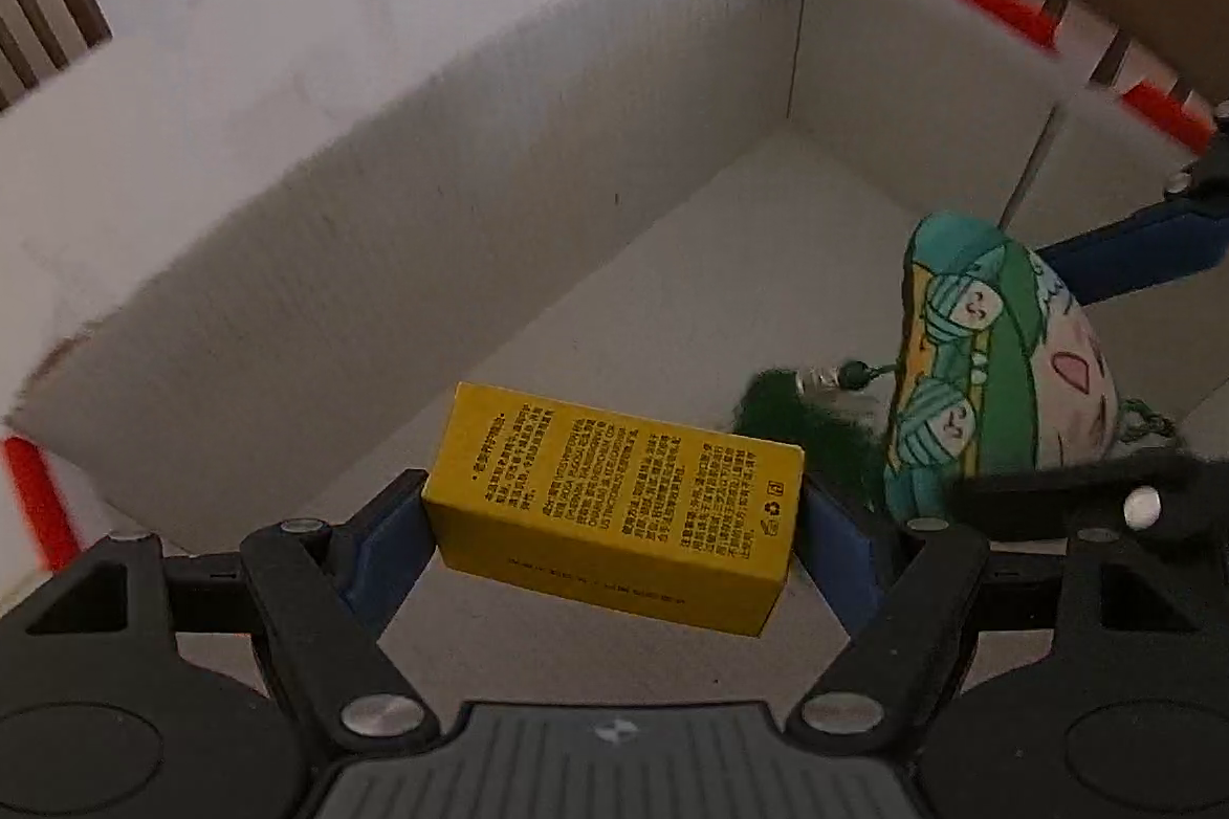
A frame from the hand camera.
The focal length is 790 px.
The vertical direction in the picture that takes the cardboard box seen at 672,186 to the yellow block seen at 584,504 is down.
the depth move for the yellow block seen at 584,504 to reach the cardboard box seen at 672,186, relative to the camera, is farther
